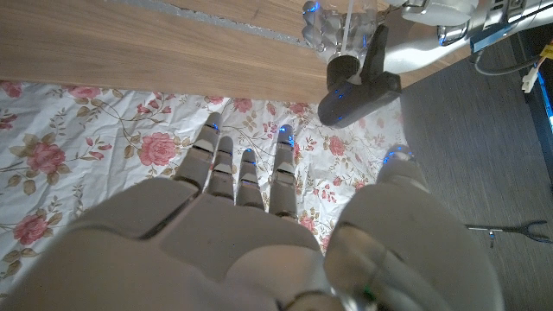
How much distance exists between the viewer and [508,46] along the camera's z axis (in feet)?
4.206

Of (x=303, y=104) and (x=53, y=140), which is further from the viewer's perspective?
(x=303, y=104)

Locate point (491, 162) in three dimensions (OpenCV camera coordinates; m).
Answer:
(1.514, 0.002, 1.387)

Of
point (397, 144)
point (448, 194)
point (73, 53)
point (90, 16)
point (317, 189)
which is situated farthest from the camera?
point (448, 194)

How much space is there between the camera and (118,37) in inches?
12.74

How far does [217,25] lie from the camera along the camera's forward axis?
0.336 m

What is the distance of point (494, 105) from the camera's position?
1.359 metres

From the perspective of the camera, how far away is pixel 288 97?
2.176 feet

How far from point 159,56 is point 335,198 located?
602 mm

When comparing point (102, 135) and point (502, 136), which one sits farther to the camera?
point (502, 136)

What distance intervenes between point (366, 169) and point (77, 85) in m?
0.898

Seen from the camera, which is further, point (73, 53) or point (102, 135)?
point (102, 135)

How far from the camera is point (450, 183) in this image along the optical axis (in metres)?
1.576

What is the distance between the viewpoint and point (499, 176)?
4.464 feet

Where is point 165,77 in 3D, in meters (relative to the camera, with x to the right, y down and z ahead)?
(-0.264, -0.182, 0.446)

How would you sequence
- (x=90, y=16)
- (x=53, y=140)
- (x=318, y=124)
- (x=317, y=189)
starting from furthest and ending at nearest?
(x=318, y=124)
(x=317, y=189)
(x=53, y=140)
(x=90, y=16)

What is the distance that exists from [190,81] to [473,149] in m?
1.942

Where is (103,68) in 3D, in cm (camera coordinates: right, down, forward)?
(-35.1, -17.3, 38.5)

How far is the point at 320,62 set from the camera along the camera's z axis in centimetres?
50.1

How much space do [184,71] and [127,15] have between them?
14.7 centimetres

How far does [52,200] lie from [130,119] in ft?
0.676

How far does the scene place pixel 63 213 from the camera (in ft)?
1.267

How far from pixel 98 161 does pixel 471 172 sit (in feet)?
6.995
